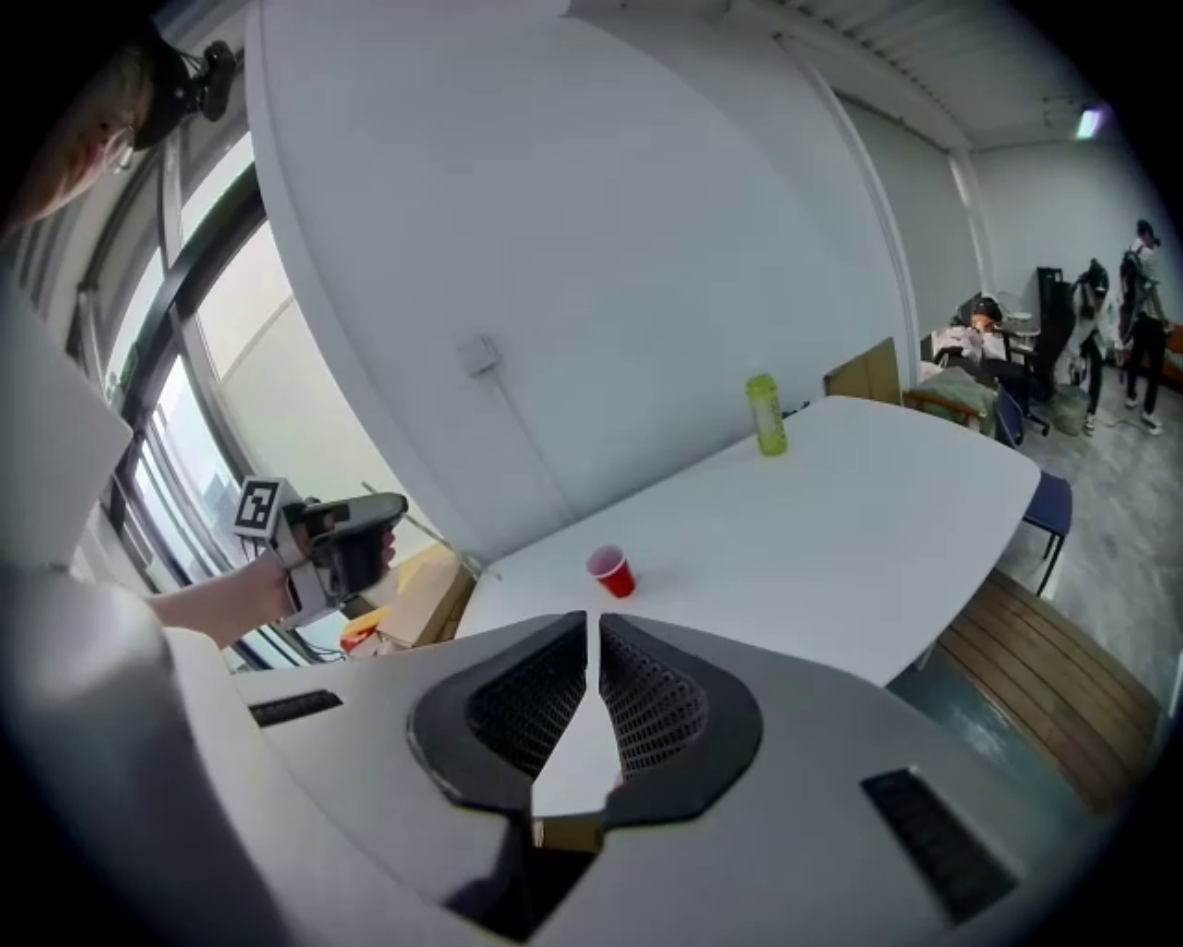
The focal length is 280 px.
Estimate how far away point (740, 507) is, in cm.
49.8
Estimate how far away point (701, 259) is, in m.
0.655
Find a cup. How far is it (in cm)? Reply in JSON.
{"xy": [610, 574], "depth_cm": 41.5}
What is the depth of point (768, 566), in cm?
36.7
